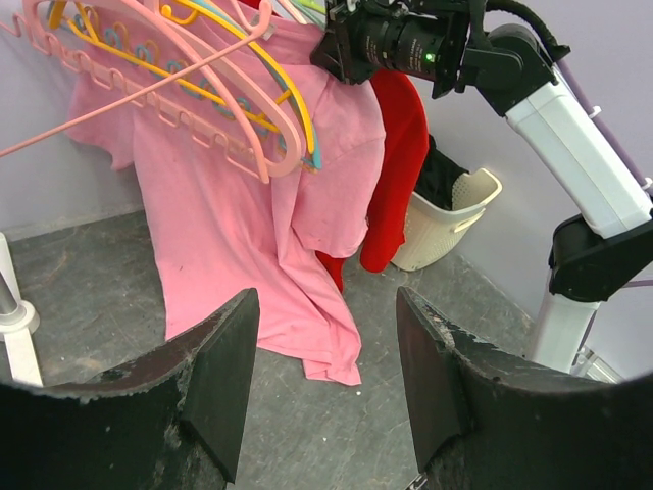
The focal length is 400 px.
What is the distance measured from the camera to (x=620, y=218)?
1.306ft

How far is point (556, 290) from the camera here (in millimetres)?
468

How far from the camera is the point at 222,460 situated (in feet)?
0.316

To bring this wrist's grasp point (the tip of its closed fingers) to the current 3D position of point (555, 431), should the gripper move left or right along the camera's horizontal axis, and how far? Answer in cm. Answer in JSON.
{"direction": "right", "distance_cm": 3.0}

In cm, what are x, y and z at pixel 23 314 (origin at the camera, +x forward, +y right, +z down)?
(58.2, -45.6, 10.4)

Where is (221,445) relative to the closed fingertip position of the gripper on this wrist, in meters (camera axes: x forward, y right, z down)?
(-0.053, -0.025, 0.030)

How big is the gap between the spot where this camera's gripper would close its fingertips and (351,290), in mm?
678

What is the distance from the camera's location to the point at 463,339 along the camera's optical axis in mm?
94

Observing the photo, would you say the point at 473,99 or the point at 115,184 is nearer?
the point at 115,184

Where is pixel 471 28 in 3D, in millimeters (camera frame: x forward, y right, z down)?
(363, 128, -199)

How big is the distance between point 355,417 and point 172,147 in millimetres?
511

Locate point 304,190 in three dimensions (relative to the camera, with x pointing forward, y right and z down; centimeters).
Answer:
(60.0, -4.2, -8.1)

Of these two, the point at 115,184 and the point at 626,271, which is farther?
the point at 115,184

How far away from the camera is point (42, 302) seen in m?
0.632

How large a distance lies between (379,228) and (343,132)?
0.724 ft

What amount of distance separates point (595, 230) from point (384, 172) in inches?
11.96

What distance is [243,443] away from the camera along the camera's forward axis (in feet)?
1.862

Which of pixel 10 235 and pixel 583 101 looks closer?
pixel 583 101

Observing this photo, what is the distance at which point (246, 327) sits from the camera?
4.89 inches

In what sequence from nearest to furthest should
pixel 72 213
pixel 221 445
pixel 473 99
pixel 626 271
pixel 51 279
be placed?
pixel 221 445
pixel 626 271
pixel 51 279
pixel 72 213
pixel 473 99

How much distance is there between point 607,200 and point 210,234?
56.5 cm

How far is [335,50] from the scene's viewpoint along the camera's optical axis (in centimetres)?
46.6

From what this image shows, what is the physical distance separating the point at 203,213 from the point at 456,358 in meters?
0.635

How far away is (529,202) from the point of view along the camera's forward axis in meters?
0.881

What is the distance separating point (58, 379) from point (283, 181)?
0.427m

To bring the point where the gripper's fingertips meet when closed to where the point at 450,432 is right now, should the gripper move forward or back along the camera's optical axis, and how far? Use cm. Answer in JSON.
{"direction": "back", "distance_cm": 6.8}

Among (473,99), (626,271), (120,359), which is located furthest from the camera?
(473,99)
